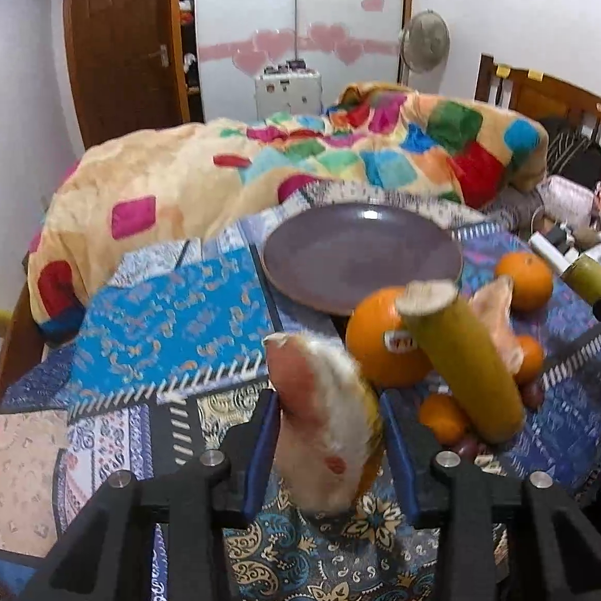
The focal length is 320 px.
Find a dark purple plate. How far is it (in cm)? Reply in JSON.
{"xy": [361, 255], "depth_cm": 31.7}
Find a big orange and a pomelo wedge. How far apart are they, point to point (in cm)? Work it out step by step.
Big orange: at (376, 347), depth ≈ 18.6 cm
Pomelo wedge: at (326, 424), depth ≈ 10.5 cm
Gap in the image plane ≈ 3.4 cm
Depth gap = 18.6 - 10.5 = 8.1 cm
Straight-line distance = sqrt(gap in the image plane^2 + depth gap^2) = sqrt(3.4^2 + 8.1^2) = 8.8 cm
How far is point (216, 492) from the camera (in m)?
0.064
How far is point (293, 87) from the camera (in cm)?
135.8
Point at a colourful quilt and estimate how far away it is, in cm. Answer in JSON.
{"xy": [330, 154], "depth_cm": 61.7}
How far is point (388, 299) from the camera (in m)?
0.192
